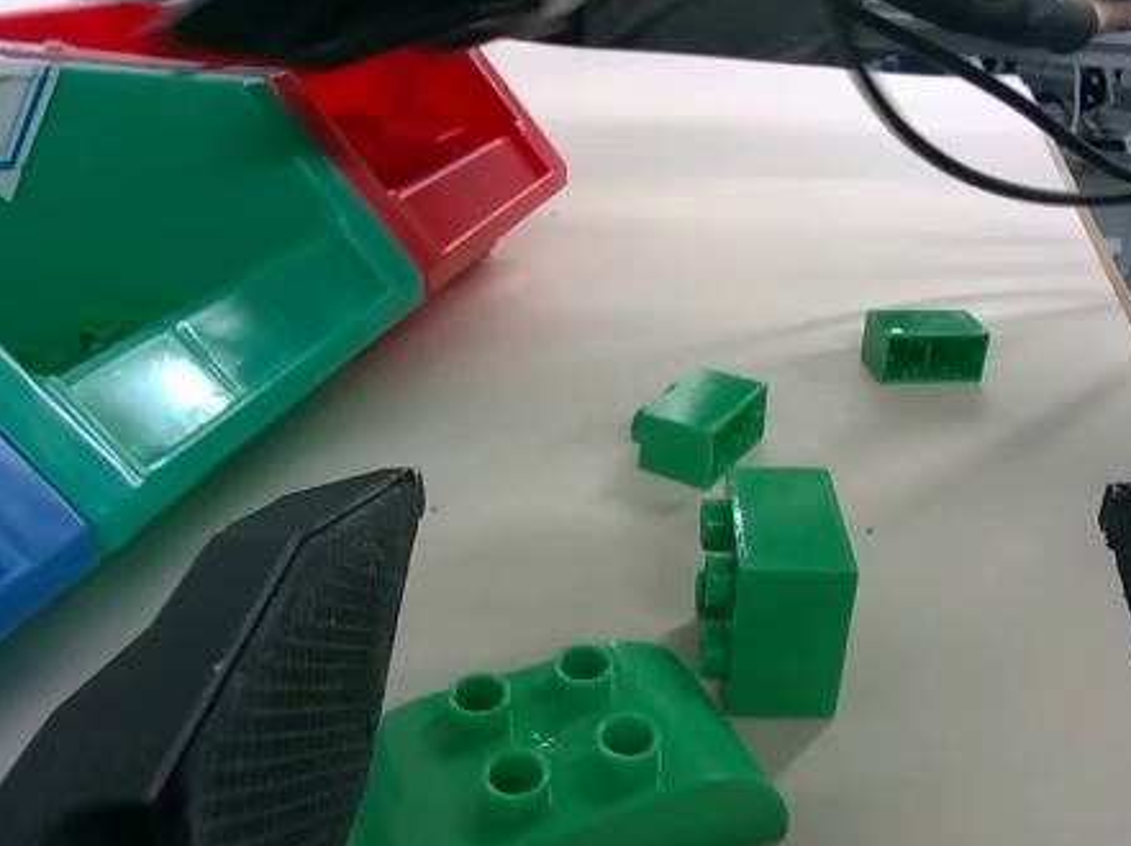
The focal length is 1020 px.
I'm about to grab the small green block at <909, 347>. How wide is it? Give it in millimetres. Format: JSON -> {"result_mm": 20}
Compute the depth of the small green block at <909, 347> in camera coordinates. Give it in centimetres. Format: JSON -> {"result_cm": 29.1}
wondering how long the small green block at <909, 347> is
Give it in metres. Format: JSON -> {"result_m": 0.036}
